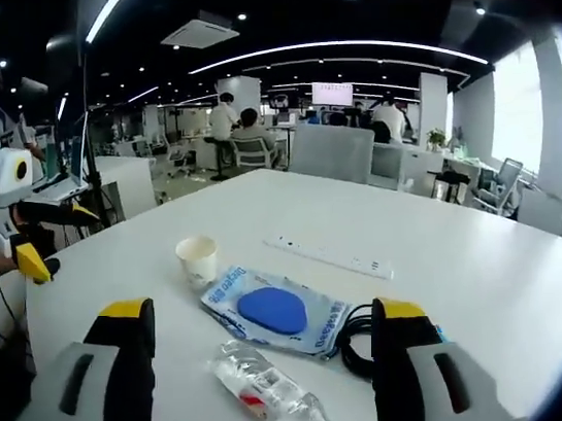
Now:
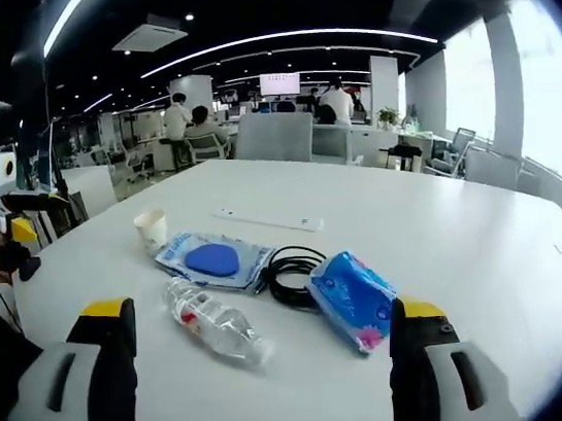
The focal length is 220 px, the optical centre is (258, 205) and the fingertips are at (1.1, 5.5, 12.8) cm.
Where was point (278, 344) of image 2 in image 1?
out of view
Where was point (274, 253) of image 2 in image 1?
[350, 312]
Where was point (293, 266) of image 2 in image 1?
[368, 327]
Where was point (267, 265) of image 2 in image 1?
[342, 327]
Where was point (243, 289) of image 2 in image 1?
[312, 355]
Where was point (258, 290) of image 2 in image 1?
[328, 357]
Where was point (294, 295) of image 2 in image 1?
[371, 367]
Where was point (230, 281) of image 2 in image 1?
[296, 343]
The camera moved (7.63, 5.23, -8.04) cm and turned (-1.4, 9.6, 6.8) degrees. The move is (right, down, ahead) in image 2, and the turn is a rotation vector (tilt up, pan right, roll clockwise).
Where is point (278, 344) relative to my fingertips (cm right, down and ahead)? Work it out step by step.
In image 1: out of view, so can't triangulate
Depth ≈ 24.2 cm
Right of the camera ≈ 2.6 cm
Down from the camera ≈ 18.0 cm
Offset = (right, down, depth) − fingertips = (2.6, 18.0, 24.2) − (1.1, 5.5, 12.8) = (1.5, 12.5, 11.4) cm
If I closed now, would that point be between the fingertips? no
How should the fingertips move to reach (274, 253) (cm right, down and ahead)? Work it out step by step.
In image 1: (350, 312)
Lens distortion: too large to triangulate
Depth ≈ 38.3 cm
Right of the camera ≈ 2.8 cm
Down from the camera ≈ 8.6 cm
Offset = (right, down, depth) − fingertips = (2.8, 8.6, 38.3) − (1.1, 5.5, 12.8) = (1.7, 3.1, 25.5) cm
If I closed now, would that point be between the fingertips? no
